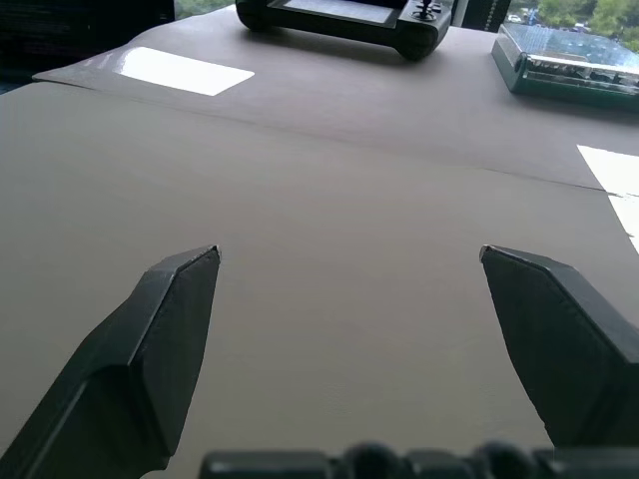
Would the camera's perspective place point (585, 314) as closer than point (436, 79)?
Yes

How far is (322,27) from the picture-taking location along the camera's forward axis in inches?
16.30

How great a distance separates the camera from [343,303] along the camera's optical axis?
0.168 meters

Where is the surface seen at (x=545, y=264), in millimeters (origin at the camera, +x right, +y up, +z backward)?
(47, -5, -80)

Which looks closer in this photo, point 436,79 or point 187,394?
point 187,394

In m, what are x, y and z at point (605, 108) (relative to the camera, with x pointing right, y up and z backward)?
(0.272, 0.125, -0.368)

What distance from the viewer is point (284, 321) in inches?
6.22

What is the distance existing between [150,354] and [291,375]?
8.4 cm

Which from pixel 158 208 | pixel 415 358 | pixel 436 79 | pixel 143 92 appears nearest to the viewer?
pixel 415 358

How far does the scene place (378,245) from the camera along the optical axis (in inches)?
7.79

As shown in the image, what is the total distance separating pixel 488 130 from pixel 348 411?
26.3cm

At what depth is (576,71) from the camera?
35.3 centimetres

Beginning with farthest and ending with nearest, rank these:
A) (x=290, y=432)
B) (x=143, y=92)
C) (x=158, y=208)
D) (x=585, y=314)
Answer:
(x=143, y=92) > (x=158, y=208) > (x=290, y=432) > (x=585, y=314)

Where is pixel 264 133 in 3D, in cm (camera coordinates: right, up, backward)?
(-3.9, 7.5, -27.5)

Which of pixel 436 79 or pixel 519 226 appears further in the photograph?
pixel 436 79

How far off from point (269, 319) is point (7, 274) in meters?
0.114

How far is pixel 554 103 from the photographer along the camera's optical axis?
37.2 cm

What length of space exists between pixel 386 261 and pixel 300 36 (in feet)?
1.224

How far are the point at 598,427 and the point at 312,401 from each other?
0.088 m

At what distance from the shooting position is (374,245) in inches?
7.78

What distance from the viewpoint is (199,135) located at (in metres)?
0.266

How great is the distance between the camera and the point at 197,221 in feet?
0.659

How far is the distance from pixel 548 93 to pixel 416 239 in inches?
10.75
